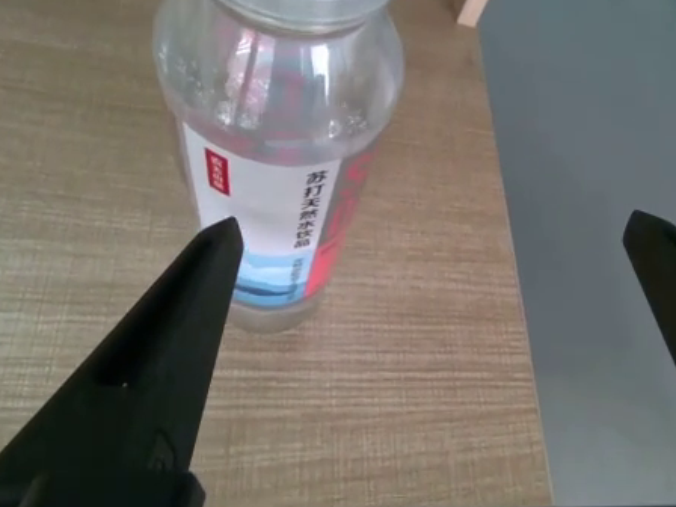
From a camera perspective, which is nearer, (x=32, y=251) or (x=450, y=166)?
(x=32, y=251)

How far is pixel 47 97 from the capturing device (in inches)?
10.67

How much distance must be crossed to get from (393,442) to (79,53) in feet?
0.882

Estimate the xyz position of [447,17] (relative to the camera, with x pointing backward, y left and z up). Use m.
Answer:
(-0.364, -0.083, 0.180)

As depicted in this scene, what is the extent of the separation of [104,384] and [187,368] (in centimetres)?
1.6

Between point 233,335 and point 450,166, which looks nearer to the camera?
point 233,335

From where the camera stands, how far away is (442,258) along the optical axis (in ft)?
0.919

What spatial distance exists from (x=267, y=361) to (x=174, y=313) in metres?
0.156

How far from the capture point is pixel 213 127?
0.106m

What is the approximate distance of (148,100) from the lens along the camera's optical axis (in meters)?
0.283

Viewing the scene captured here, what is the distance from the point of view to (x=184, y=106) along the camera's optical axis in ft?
0.350

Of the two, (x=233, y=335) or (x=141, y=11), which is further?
(x=141, y=11)

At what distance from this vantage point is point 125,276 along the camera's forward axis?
0.794ft

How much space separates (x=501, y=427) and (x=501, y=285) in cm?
8.0

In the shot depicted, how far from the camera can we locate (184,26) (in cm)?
10.0

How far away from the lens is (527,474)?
0.241 metres

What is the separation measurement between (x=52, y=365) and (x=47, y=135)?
11.8 centimetres

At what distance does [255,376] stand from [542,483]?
156mm

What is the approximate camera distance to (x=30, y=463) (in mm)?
65

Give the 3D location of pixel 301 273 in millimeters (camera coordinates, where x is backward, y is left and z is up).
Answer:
(-168, 12, -7)

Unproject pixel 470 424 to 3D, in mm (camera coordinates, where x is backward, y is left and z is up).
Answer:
(-245, -68, -88)
